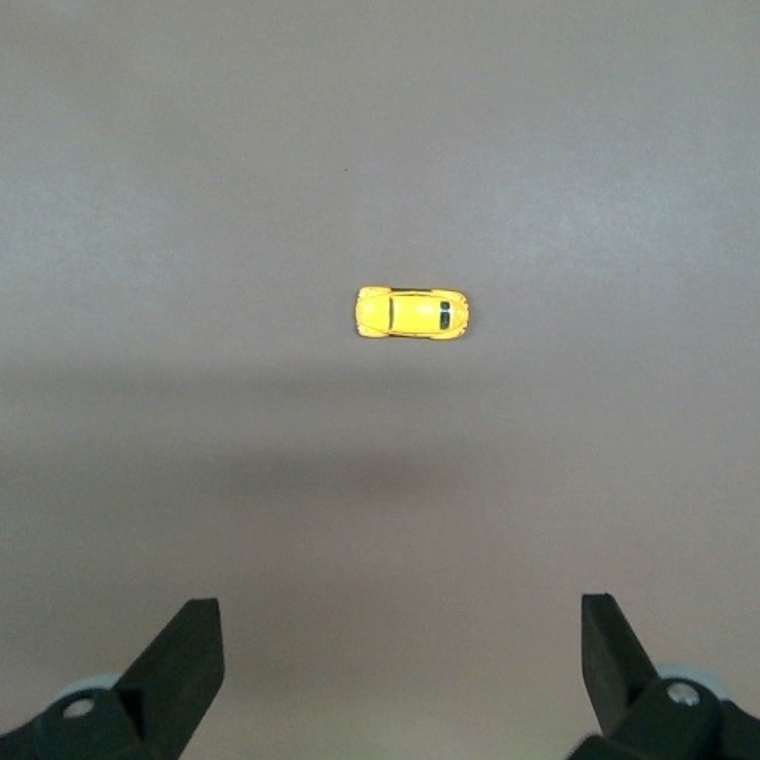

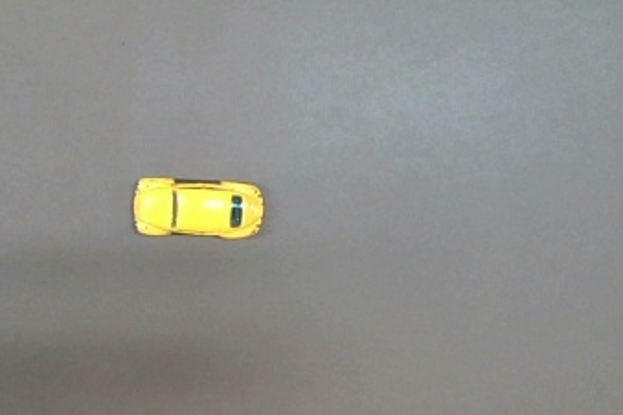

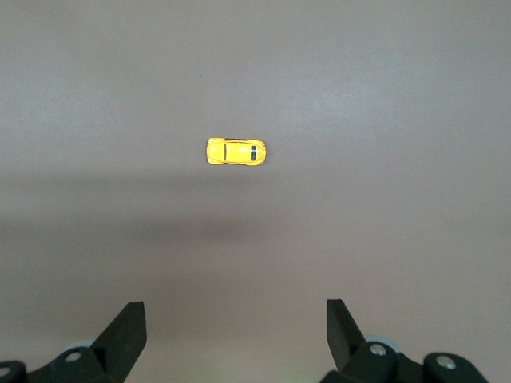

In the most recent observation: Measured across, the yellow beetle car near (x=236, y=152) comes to 4.3 centimeters.
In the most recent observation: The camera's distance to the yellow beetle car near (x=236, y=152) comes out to 53.2 centimeters.
